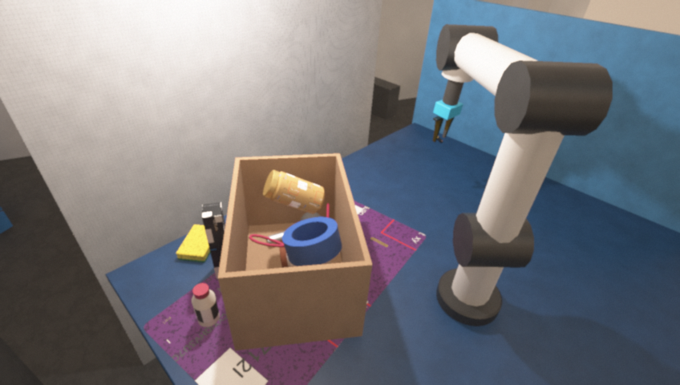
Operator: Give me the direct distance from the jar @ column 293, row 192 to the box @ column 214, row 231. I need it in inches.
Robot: About 7.5 inches.
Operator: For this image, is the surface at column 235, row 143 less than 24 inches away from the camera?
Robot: No
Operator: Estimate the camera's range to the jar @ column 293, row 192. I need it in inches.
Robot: Depth: 32.2 inches.
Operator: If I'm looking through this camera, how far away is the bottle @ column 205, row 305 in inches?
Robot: The depth is 28.7 inches.
